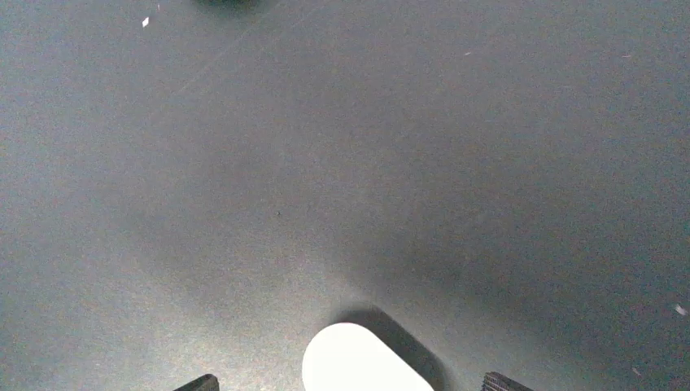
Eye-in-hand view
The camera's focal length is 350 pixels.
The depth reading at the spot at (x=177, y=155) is 22.0 centimetres.
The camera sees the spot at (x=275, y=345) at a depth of 18.1 centimetres.
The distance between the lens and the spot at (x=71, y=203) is 23.2 centimetres.
